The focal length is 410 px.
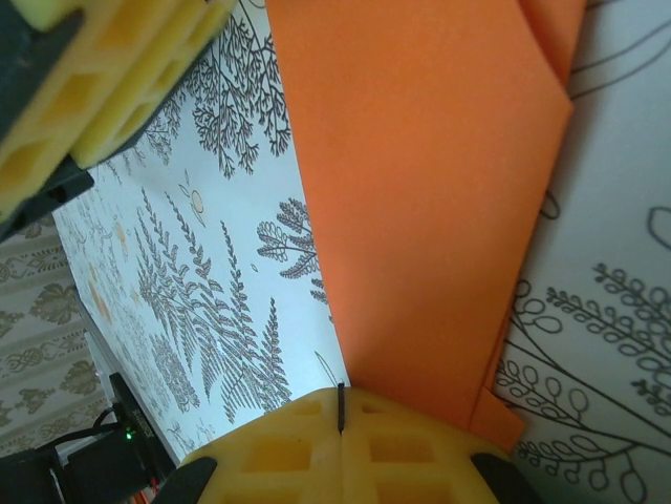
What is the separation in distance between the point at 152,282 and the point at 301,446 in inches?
6.42

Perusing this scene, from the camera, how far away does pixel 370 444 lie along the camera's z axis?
0.066 metres

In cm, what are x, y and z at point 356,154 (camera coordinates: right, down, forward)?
(0.3, -1.5, 6.5)

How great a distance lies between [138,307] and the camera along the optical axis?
25.3 centimetres

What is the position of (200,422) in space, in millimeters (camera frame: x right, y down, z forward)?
(-75, 93, 221)

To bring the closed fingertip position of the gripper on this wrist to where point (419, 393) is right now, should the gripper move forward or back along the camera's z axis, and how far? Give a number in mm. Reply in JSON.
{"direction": "back", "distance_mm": 20}

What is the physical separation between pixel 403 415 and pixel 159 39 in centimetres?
7.5

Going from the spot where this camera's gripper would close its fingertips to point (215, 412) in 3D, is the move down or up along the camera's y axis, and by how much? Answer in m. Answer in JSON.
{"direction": "down", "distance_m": 0.039}

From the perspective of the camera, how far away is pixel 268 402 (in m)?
0.135

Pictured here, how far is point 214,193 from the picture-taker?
11.7cm

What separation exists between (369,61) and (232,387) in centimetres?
13.8

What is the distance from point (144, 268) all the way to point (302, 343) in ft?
0.458

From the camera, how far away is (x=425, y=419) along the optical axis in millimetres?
74

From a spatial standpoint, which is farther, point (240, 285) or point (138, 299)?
point (138, 299)

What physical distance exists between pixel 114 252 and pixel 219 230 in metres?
0.173

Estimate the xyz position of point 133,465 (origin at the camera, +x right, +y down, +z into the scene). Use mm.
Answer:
(-189, 197, 374)

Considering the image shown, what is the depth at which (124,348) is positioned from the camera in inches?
14.14

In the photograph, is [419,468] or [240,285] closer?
[419,468]

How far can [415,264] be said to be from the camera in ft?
0.210

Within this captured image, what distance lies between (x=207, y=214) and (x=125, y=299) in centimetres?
19.3

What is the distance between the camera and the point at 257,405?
144mm

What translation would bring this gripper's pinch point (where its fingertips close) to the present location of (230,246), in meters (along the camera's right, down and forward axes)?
(-0.033, -0.037, 0.027)

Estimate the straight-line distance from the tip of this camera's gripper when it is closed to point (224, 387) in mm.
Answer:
90

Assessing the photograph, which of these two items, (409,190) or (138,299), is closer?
(409,190)

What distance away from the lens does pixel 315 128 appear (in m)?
0.071

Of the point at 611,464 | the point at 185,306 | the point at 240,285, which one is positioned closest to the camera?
the point at 611,464

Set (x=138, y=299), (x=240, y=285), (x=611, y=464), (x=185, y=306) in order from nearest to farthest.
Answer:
(x=611, y=464) < (x=240, y=285) < (x=185, y=306) < (x=138, y=299)
